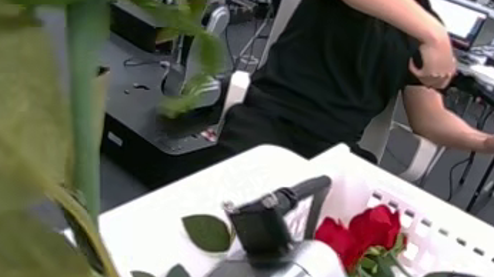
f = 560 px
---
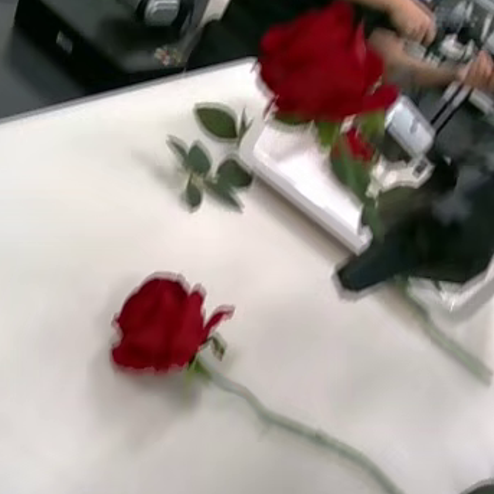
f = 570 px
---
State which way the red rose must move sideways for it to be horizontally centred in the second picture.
right
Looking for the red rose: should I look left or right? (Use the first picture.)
right
